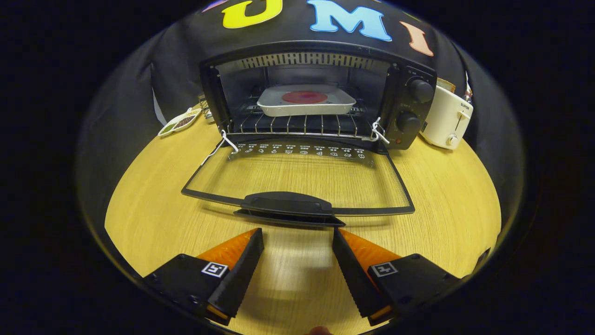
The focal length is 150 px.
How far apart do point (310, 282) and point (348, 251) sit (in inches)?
2.50

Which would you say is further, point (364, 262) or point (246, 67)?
point (246, 67)

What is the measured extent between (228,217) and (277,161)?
0.112 meters

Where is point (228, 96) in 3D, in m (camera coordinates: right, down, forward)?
(-0.117, -0.142, 0.196)

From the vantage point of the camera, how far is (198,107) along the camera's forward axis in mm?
484

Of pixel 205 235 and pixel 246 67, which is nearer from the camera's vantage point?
pixel 205 235

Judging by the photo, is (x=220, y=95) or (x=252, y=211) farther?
(x=220, y=95)

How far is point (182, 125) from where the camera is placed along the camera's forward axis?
0.333 meters

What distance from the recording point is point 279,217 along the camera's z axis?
13.4 cm

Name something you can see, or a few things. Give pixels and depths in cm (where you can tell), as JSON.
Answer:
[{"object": "worktop", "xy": [441, 186]}, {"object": "rack", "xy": [297, 124]}, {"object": "door handle", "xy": [286, 204], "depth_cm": 12.6}, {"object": "let-down oven door", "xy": [297, 181], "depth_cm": 19.6}, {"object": "square black-and-white marker", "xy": [214, 269], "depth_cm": 6.1}, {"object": "white toaster", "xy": [446, 118]}]

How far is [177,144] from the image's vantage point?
0.947 ft

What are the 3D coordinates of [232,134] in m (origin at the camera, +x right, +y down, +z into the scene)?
(-0.112, -0.072, 0.222)

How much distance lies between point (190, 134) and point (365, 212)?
42.6 centimetres

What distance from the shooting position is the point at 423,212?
0.493ft

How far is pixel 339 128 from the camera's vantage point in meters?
0.212

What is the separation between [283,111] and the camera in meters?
0.201

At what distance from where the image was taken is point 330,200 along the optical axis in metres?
0.176

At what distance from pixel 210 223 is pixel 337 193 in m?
0.165
